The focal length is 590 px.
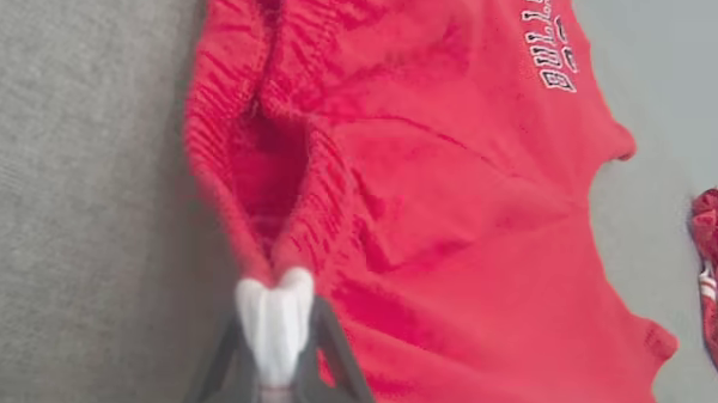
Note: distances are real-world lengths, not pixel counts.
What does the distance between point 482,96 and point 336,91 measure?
0.08 m

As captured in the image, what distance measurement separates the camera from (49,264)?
118 mm

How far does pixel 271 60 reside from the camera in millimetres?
157

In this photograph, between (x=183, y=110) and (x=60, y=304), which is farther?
(x=183, y=110)

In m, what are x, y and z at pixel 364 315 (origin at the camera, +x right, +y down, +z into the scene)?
(0.001, 0.031, 0.158)

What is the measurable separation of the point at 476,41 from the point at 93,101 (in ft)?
0.46

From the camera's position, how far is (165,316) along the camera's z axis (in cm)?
13.8

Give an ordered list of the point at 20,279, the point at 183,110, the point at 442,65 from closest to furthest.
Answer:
the point at 20,279, the point at 183,110, the point at 442,65

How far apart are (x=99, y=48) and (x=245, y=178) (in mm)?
46

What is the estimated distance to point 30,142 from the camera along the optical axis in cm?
12.0

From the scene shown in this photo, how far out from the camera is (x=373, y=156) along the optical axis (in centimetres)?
17.3

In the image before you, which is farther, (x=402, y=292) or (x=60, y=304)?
(x=402, y=292)

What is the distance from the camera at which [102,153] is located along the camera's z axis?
0.13 metres

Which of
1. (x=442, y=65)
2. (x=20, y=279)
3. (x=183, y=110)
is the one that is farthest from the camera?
(x=442, y=65)

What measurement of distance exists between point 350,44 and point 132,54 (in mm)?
62

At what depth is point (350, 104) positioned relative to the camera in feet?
0.57

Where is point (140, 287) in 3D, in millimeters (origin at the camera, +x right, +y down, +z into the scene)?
(-52, 20, 134)

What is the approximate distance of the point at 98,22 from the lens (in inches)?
5.46

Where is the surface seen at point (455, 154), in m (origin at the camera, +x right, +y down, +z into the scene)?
(0.031, -0.015, 0.201)

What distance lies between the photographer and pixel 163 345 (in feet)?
0.45

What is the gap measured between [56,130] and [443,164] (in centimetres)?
11.6

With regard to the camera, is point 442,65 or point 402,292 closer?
point 402,292
